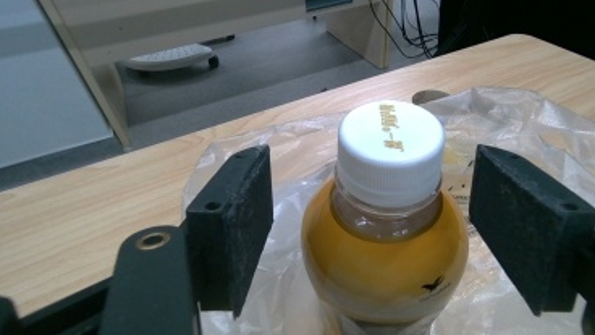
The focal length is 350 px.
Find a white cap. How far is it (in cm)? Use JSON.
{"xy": [390, 148], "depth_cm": 9.1}
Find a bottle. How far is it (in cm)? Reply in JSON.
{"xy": [385, 235], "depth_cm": 10.3}
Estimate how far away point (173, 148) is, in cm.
35.9
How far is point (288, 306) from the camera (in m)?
0.16
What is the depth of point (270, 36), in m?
2.08
